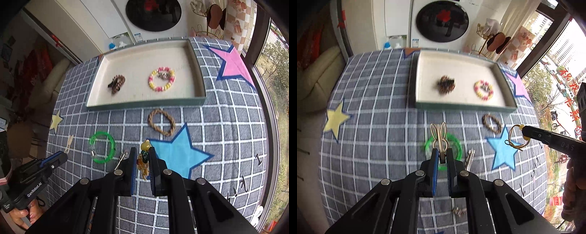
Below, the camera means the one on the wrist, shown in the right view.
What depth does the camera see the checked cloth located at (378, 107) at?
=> Around 237 millimeters.
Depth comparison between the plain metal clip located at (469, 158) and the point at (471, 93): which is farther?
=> The point at (471, 93).
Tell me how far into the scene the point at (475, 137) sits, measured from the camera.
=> Around 257 millimeters.
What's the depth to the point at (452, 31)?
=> Around 815 millimeters.
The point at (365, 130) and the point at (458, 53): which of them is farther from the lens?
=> The point at (458, 53).
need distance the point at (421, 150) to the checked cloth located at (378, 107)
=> Around 146 millimeters.
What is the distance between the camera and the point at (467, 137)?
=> Around 252 millimeters.
